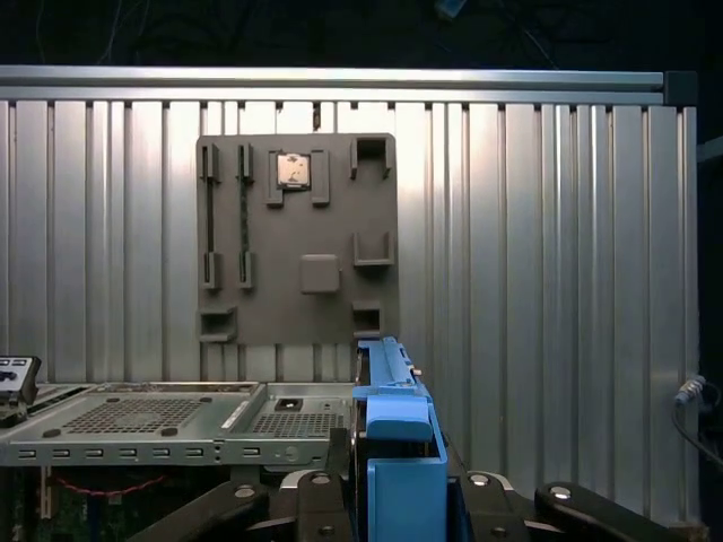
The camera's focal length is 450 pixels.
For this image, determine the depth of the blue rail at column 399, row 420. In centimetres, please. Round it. about 11 centimetres
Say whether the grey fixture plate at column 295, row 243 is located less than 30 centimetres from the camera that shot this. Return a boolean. false
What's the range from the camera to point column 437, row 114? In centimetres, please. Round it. about 48 centimetres
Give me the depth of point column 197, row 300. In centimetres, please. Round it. about 47 centimetres
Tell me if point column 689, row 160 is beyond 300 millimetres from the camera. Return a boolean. true
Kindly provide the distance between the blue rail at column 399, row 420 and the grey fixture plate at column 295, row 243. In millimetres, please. about 365 millimetres
